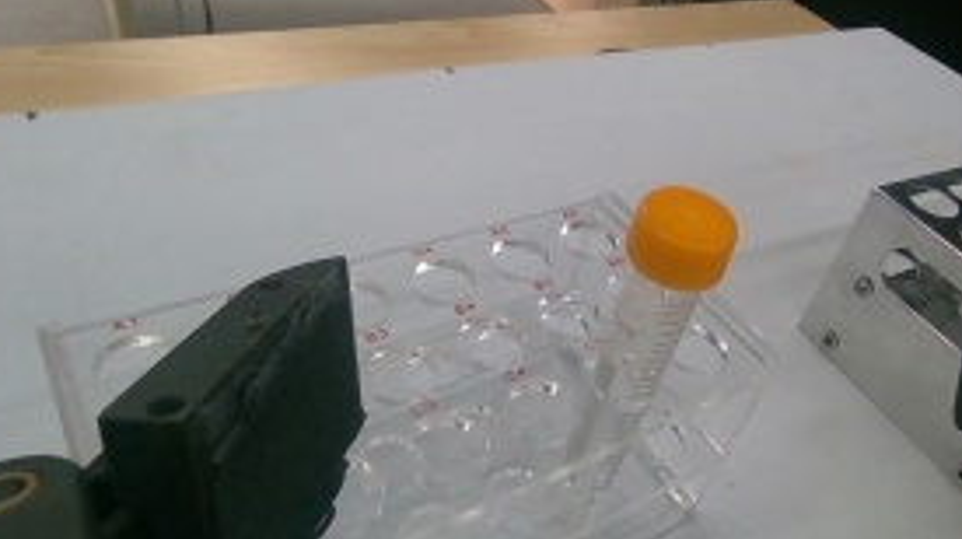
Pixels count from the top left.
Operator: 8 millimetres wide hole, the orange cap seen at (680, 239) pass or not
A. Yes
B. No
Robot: B
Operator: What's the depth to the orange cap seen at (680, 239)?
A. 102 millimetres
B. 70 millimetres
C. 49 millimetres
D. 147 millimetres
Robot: D
